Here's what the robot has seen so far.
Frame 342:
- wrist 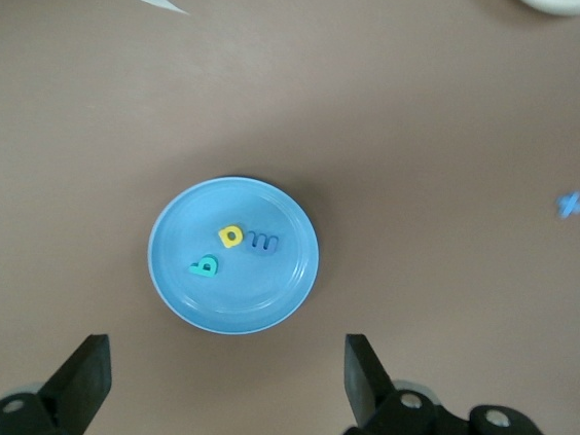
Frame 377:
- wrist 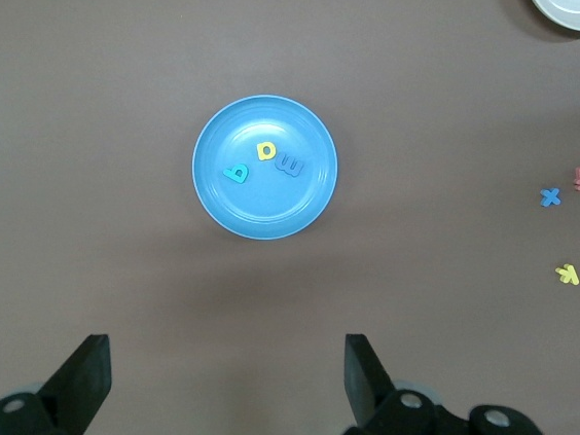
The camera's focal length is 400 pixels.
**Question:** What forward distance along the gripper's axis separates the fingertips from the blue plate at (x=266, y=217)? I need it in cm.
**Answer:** 40 cm

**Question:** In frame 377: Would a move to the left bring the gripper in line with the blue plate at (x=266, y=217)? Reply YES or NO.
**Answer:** NO

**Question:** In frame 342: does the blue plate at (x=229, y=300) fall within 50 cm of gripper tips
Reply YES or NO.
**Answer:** YES

